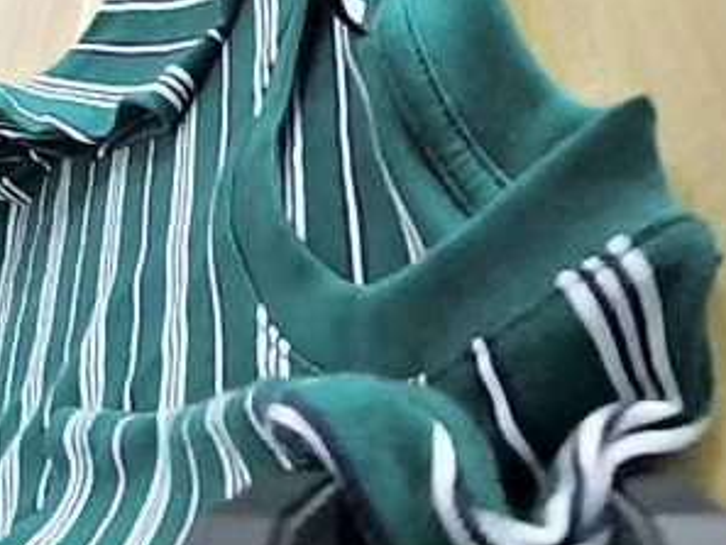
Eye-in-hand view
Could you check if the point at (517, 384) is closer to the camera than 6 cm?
no
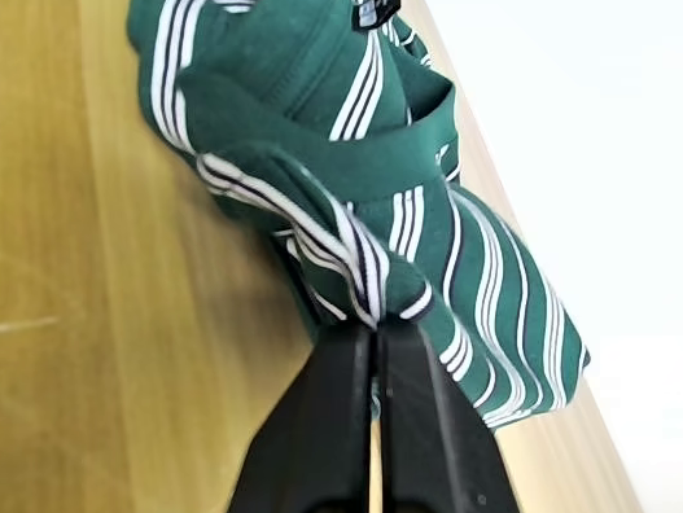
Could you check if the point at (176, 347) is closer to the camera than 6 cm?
no
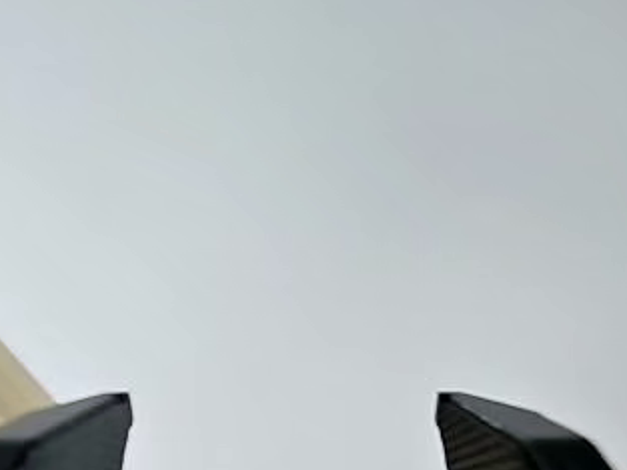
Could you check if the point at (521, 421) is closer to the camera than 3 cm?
no
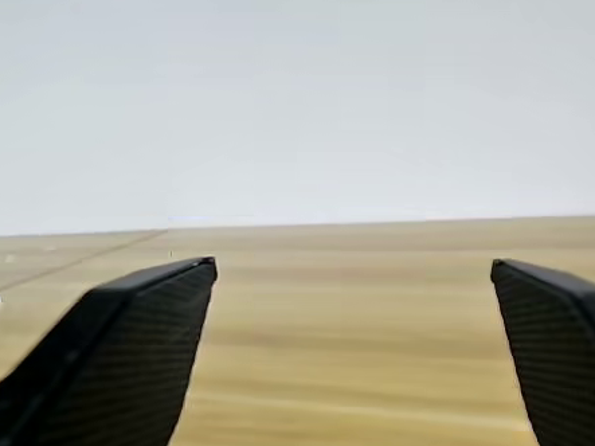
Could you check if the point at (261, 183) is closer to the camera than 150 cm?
yes
